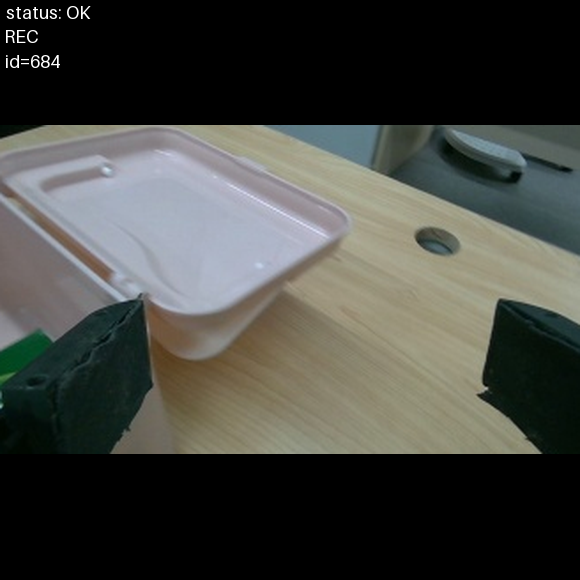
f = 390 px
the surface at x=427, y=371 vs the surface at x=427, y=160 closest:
The surface at x=427, y=371
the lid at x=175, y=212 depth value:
29 centimetres
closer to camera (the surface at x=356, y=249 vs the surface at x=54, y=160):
The surface at x=54, y=160
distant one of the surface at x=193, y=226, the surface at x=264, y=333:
The surface at x=264, y=333
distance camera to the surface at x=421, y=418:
28 centimetres
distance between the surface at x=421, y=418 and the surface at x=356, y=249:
19 centimetres
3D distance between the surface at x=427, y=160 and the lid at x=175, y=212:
164 centimetres
